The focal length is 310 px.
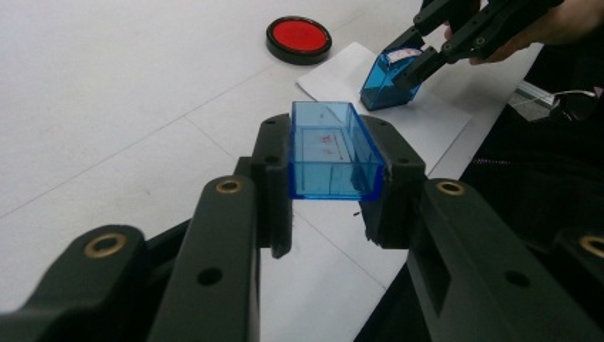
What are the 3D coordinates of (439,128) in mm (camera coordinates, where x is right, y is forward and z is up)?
(127, 285, 39)

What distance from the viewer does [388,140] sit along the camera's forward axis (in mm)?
102

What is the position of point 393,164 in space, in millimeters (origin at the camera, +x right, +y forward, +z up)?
(26, 87, 2)

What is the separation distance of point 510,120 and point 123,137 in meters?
0.385

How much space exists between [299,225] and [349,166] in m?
0.125

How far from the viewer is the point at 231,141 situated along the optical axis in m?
0.241

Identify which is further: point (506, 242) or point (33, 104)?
point (33, 104)

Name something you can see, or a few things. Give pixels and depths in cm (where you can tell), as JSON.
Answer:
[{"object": "paper", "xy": [419, 118], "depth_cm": 28.9}, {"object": "cap", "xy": [328, 150]}, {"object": "stamp", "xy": [391, 77], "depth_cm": 26.3}]

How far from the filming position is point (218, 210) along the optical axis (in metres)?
0.071

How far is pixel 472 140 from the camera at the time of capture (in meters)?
0.285

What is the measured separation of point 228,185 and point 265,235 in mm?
20

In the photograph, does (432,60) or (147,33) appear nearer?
(432,60)

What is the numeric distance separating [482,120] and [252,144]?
22.8 cm

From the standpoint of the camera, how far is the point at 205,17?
335mm

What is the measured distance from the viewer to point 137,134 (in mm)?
231

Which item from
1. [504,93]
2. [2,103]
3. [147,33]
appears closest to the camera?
[2,103]

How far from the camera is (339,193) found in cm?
9.2

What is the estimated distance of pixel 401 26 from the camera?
1.274 ft
